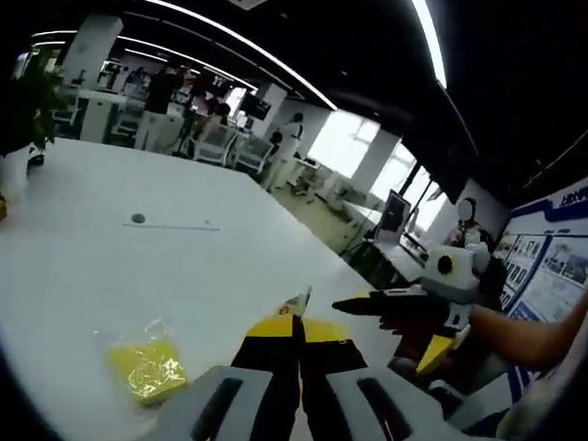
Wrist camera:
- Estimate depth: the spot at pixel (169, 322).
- 0.257 meters
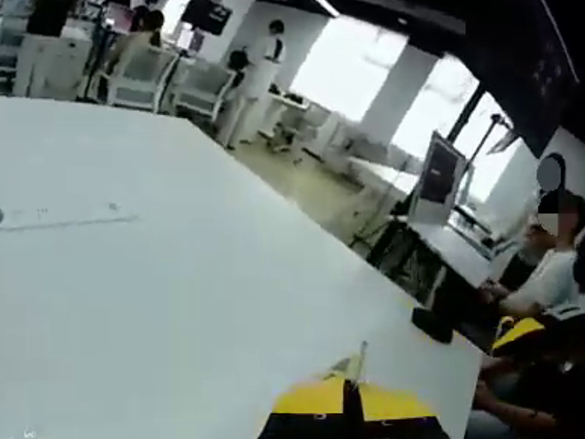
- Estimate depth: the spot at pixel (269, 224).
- 0.679 meters
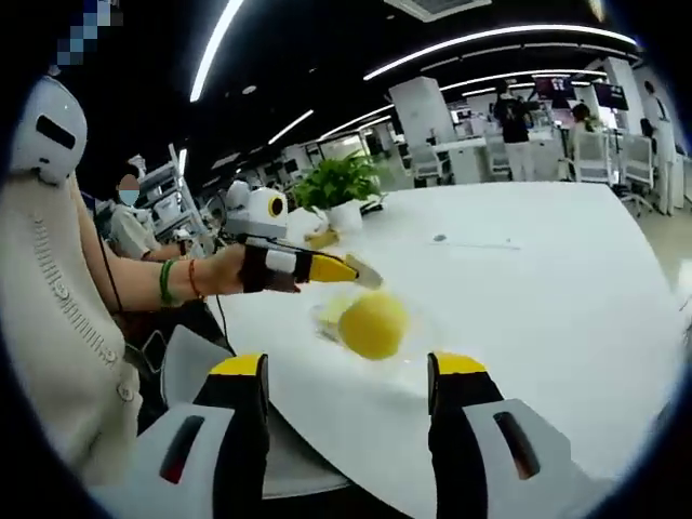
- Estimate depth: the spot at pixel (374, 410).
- 0.271 meters
